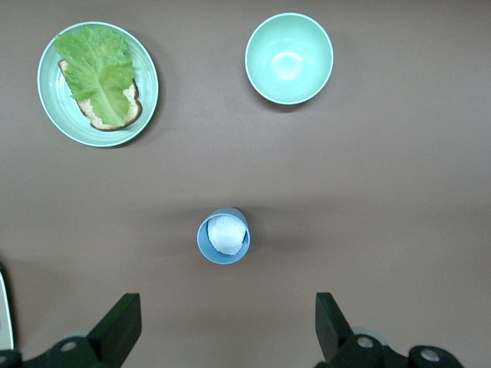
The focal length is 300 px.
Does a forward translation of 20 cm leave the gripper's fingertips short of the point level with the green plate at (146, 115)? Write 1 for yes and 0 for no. 1
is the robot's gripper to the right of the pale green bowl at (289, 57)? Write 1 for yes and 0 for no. 0
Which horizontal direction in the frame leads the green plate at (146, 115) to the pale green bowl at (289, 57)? Right.
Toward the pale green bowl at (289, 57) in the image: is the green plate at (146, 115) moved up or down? Up.
